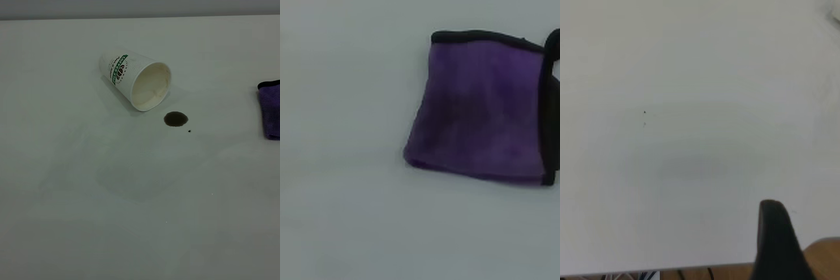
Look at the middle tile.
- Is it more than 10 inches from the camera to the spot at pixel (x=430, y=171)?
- yes
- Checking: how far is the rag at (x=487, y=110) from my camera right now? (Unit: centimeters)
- approx. 57.9 centimeters
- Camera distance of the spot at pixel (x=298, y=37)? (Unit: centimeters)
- approx. 63.5 centimeters
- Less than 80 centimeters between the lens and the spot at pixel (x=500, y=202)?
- yes
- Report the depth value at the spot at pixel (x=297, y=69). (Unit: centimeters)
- approx. 61.6 centimeters
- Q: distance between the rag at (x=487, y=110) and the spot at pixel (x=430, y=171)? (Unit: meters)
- approx. 0.064 meters
